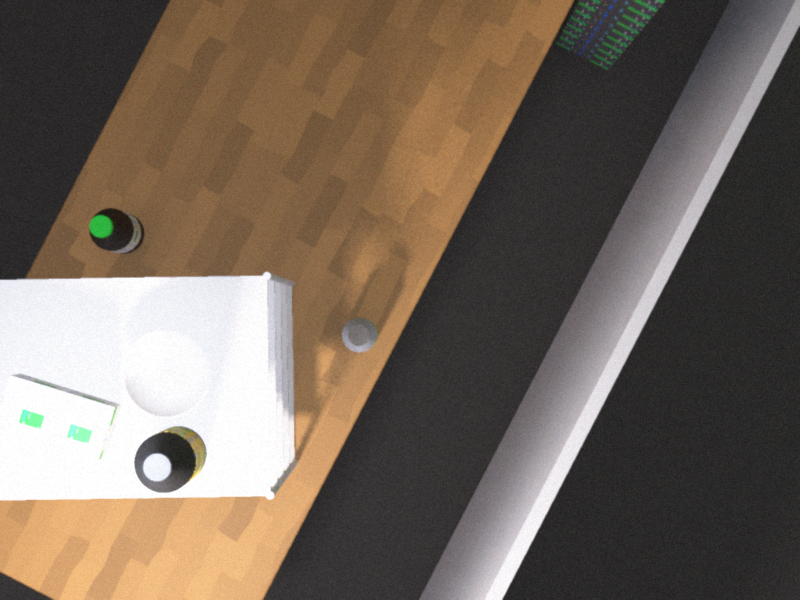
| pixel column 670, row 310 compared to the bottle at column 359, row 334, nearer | The bottle at column 359, row 334 |
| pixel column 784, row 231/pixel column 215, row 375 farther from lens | Pixel column 784, row 231 |
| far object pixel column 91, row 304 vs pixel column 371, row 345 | Pixel column 371, row 345 |
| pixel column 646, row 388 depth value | 12.4 ft |
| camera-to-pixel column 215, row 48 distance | 9.7 ft |
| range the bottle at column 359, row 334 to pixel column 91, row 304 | 1.7 ft |
